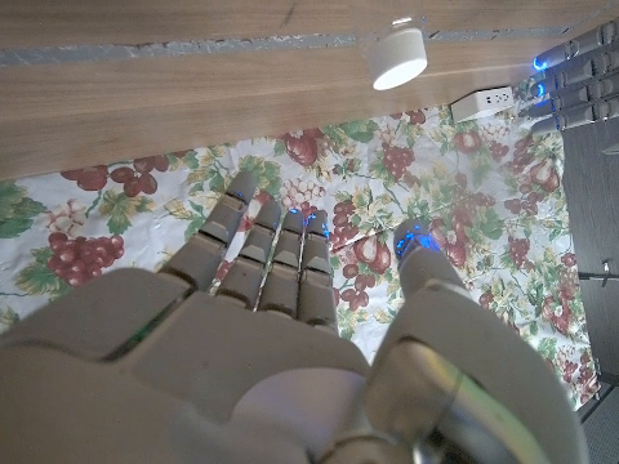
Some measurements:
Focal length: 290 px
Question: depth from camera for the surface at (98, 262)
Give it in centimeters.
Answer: 42.3 centimeters

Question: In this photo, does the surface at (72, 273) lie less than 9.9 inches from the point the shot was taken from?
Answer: No

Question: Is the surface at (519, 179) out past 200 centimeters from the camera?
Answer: No

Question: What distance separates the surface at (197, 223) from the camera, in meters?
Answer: 0.474 meters

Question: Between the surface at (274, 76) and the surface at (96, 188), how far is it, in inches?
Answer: 12.1 inches

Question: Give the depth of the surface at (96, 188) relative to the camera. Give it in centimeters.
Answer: 42.9 centimeters

